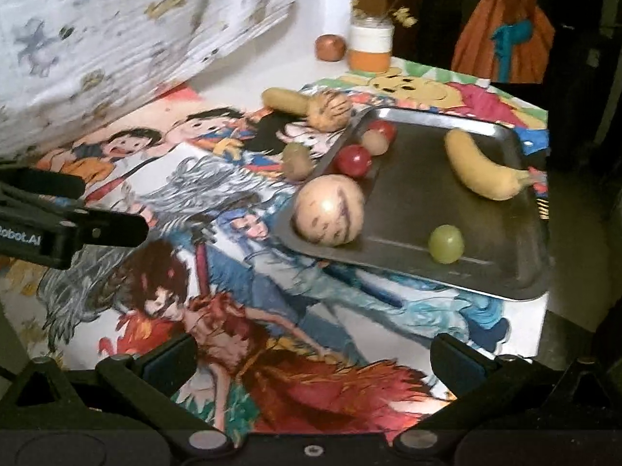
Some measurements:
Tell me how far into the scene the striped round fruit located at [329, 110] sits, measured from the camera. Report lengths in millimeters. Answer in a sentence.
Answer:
In this image, the depth of the striped round fruit located at [329, 110] is roughly 385 mm.
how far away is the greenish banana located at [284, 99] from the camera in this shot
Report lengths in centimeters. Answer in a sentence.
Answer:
The depth of the greenish banana located at [284, 99] is 43.7 cm.
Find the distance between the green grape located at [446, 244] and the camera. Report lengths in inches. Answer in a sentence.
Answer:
The distance from the camera to the green grape located at [446, 244] is 9.2 in.
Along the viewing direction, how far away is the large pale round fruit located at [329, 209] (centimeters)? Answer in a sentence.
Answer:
In this image, the depth of the large pale round fruit located at [329, 209] is roughly 23.7 cm.
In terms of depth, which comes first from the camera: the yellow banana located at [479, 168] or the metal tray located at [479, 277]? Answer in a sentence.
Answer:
Looking at the yellow banana located at [479, 168] and the metal tray located at [479, 277], the camera sits closer to the metal tray.
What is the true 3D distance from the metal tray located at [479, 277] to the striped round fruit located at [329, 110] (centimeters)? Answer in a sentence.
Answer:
distance from the metal tray located at [479, 277] to the striped round fruit located at [329, 110] is roughly 25.2 cm
